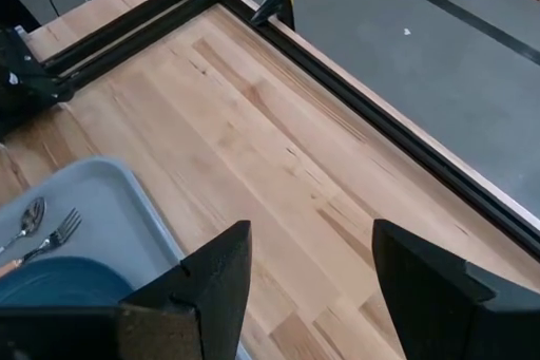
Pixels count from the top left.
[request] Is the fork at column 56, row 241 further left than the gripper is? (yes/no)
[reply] Yes.
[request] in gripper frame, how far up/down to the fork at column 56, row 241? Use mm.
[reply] Down 173 mm.
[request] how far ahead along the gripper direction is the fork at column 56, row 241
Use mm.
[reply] Roughly 278 mm.
